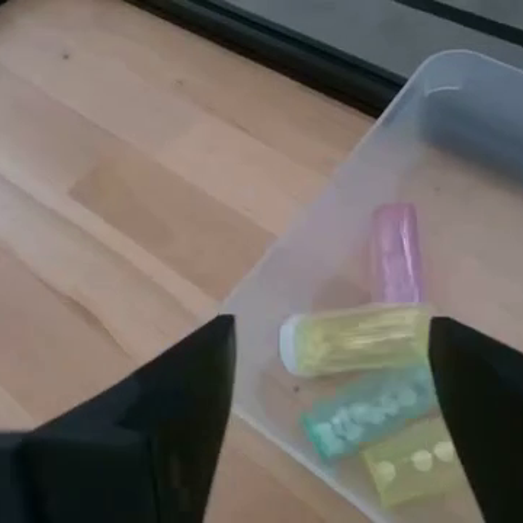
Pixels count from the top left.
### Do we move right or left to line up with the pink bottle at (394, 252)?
right

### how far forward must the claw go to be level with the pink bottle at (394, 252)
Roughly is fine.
roughly 13 cm

